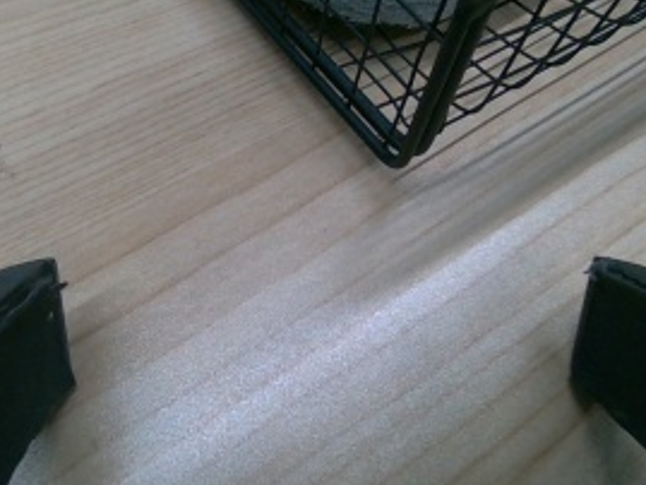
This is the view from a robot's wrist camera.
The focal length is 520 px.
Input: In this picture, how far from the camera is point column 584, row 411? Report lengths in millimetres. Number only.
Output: 99
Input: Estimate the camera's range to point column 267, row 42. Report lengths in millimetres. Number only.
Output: 134
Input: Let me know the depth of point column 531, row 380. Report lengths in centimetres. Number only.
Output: 10.0
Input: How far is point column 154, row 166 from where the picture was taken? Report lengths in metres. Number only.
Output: 0.114
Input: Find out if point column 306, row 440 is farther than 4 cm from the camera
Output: yes
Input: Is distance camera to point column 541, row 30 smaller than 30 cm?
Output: yes
